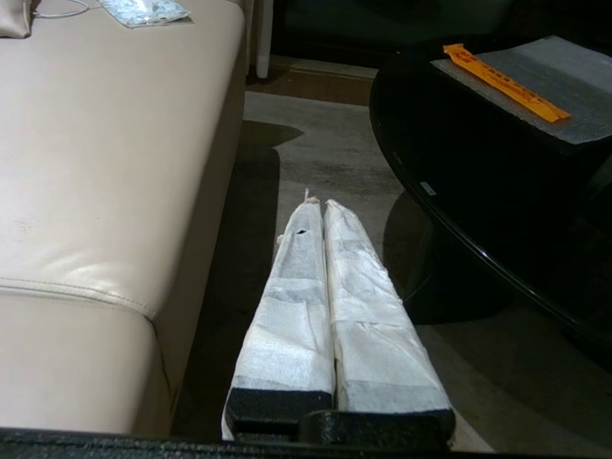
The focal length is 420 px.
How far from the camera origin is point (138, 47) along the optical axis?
65.0 cm

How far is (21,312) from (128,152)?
22.5 cm

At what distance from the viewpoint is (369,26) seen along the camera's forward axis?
1696 millimetres

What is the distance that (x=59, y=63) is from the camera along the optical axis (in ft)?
1.93

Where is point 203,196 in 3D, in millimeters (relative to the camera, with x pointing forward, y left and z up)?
(523, 133, 43)

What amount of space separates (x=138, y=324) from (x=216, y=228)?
35.4 centimetres

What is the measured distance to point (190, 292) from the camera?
1.677ft

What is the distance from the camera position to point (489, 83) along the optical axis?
2.450 ft

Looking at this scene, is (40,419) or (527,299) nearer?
(40,419)

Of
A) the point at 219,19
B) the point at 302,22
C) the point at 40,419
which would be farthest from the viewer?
the point at 302,22

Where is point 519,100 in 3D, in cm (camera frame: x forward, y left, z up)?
(71.4, -35.8, 21.7)

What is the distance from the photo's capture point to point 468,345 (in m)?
0.87

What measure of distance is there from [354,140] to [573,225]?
0.92 metres

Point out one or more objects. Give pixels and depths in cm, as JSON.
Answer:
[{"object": "sofa", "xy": [34, 166], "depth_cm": 44.2}]

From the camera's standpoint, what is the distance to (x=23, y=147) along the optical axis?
1.510 feet

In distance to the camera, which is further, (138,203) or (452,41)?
(452,41)

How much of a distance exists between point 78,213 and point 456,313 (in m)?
0.73

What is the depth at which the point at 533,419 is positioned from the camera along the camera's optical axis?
783 mm
